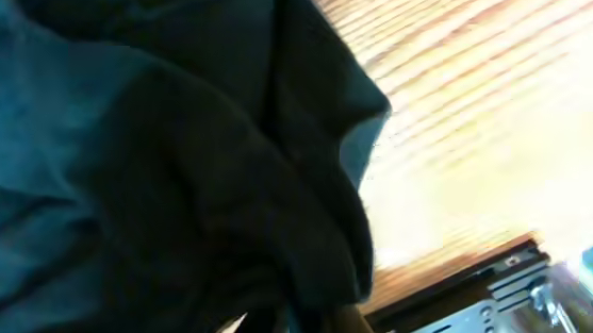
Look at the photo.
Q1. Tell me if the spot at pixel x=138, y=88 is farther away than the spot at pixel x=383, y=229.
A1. no

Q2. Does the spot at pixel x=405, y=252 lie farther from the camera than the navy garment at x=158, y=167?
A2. yes

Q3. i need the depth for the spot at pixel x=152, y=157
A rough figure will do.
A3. 15 cm

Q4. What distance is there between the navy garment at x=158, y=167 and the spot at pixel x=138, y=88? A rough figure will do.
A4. 4 cm

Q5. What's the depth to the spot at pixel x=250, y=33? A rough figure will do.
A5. 13 cm

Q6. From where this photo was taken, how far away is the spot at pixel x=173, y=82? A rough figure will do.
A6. 14 cm

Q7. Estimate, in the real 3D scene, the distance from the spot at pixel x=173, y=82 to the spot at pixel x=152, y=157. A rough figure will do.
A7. 4 cm

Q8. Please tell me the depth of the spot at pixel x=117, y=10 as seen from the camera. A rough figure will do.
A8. 12 cm

